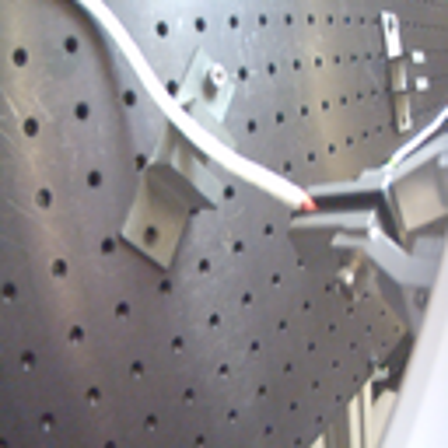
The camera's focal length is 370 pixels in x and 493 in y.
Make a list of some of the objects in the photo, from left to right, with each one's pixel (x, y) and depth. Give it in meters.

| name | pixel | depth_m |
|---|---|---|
| gray metal bracket | [176, 180] | 0.166 |
| metal screw | [218, 75] | 0.193 |
| gray metal bracket | [400, 82] | 0.321 |

